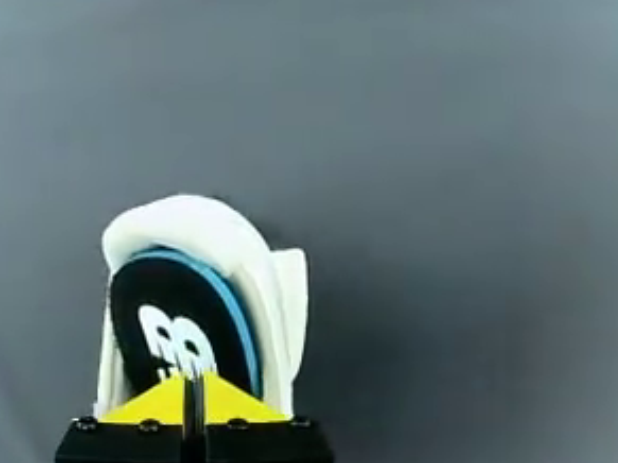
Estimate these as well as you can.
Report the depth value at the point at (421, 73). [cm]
28.5 centimetres
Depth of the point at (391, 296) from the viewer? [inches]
10.0 inches
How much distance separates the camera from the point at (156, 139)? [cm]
28.0 centimetres
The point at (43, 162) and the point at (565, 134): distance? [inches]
14.7 inches
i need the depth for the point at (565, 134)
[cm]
27.3 centimetres
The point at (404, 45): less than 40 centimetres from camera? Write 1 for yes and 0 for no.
1
